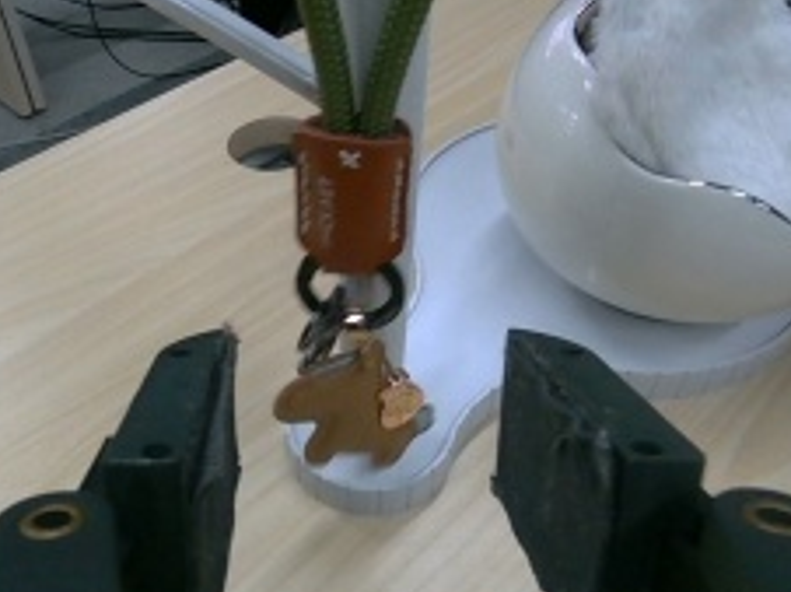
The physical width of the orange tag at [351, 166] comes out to 2.3cm.
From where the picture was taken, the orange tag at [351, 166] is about 16.1cm away.
